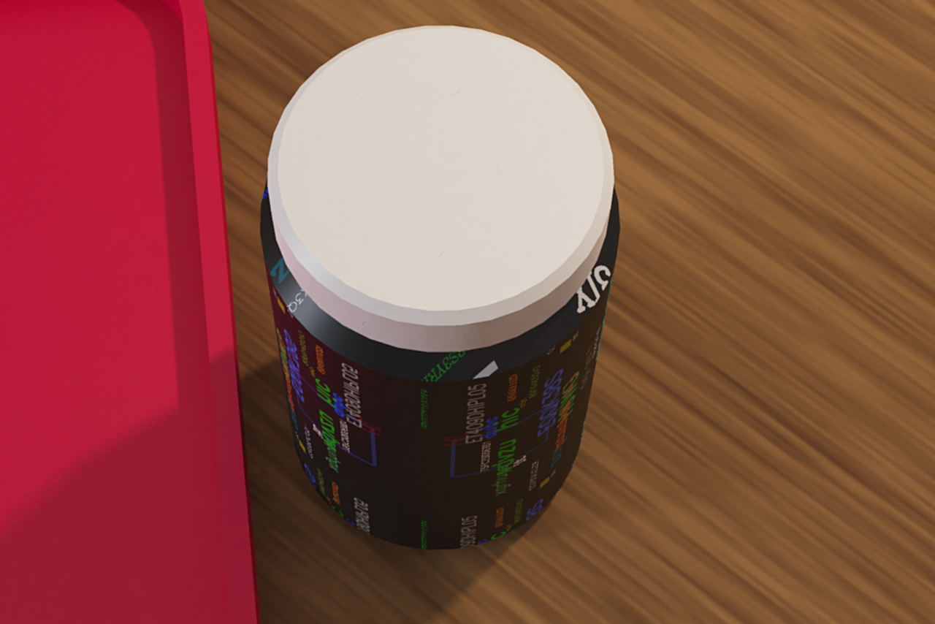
[request] From the camera's point of view, is the jar at column 439, row 280 or pixel column 78, row 568 farther away?
[reply] Pixel column 78, row 568.
[request] Please compare pixel column 539, row 346 and pixel column 495, row 20 and say which is nearer to the camera.
[reply] Pixel column 539, row 346.
[request] Determine the distance from pixel column 380, row 481 to the jar at column 439, row 280.
[reply] 7.9 centimeters.
[request] Give me the depth of pixel column 670, row 275.
[reply] 48.0 centimeters.
[request] Is pixel column 380, row 481 less than 80 centimeters out from the lens? Yes or no?
[reply] Yes.
[request] Is pixel column 280, row 133 set back farther from the camera than pixel column 522, row 492? Yes or no?
[reply] No.
[request] Any idea how far pixel column 670, row 275 is from pixel column 280, row 133?
[reply] 15.2 centimeters.
